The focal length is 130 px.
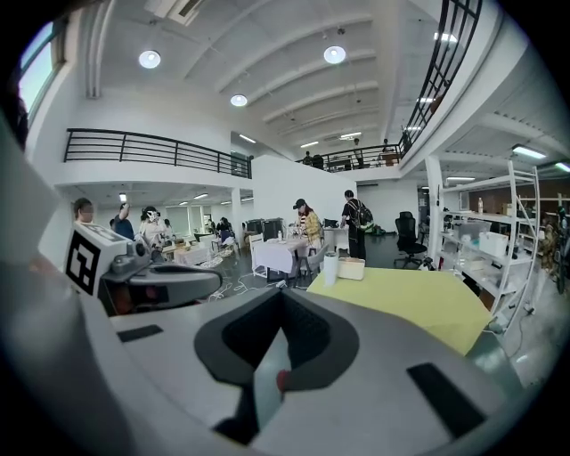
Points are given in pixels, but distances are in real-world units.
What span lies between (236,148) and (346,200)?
20.228 feet

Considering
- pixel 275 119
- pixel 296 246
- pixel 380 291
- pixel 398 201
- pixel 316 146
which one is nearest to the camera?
pixel 380 291

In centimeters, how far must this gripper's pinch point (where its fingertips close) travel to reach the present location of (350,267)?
100.7

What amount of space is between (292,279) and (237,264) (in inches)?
68.03

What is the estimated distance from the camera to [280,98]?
477.4cm

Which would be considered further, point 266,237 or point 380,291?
point 266,237

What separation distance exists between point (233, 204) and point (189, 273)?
525.6 centimetres

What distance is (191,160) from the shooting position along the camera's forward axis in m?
3.562

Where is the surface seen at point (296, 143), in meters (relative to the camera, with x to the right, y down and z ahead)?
(0.905, -5.340, 8.360)

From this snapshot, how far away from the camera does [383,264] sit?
2618mm

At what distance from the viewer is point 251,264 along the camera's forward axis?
3.313m

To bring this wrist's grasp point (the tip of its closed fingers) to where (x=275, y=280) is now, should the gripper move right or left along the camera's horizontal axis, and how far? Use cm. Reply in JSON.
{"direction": "left", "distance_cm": 13.0}

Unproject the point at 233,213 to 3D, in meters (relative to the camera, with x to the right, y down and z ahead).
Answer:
(-1.939, -0.352, 5.117)

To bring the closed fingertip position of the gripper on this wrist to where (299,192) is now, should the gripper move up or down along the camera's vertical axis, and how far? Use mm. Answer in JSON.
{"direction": "up", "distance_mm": 1058}

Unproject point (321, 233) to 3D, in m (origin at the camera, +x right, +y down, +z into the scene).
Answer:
(0.719, 0.218, 2.464)

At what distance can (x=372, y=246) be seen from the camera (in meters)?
4.116

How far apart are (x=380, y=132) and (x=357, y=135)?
1.502 metres

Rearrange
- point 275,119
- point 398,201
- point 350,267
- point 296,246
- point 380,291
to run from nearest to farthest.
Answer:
1. point 380,291
2. point 350,267
3. point 296,246
4. point 398,201
5. point 275,119

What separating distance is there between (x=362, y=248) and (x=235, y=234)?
442.6cm

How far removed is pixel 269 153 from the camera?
7751 mm

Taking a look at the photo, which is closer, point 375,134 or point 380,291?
point 380,291

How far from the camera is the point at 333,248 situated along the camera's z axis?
368.4cm

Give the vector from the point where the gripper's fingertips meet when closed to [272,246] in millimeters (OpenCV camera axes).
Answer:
(-167, 336, 2034)

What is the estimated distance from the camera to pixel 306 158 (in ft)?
19.742

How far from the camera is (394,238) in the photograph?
4714 millimetres

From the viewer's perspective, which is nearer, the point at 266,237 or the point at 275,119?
the point at 266,237

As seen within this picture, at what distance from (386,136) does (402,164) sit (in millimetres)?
3313
